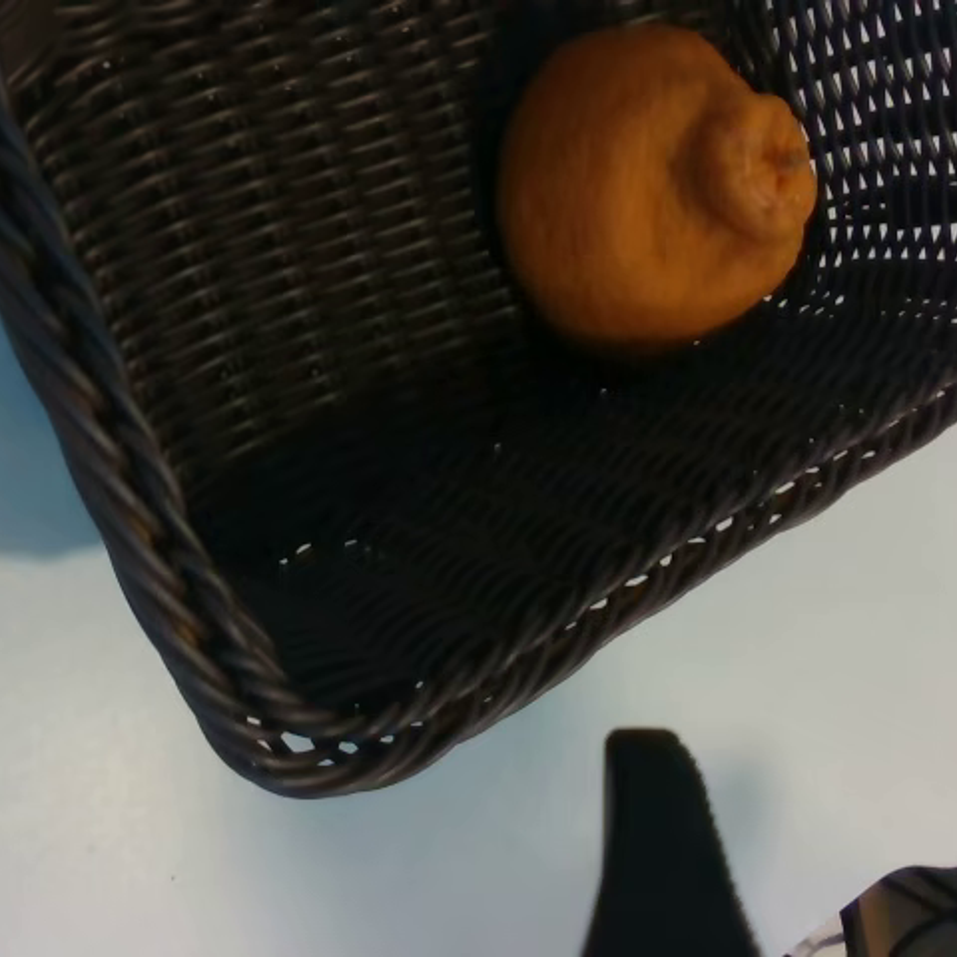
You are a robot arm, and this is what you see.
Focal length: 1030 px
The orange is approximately 96 millimeters in width.
